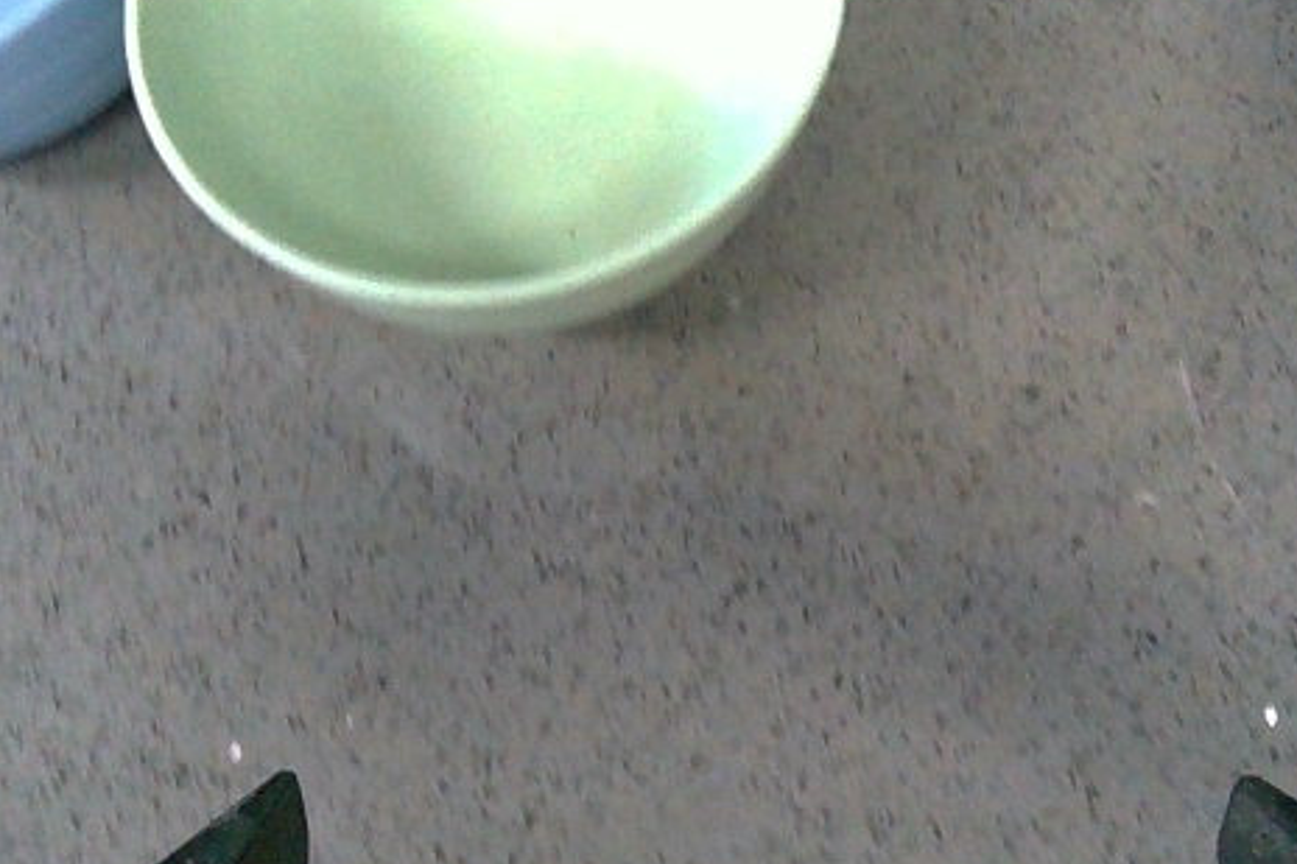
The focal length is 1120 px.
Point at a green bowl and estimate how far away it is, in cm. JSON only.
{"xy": [482, 99], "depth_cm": 26.2}
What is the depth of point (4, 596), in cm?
23.9
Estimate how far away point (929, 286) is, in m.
0.246
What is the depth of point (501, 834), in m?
0.223
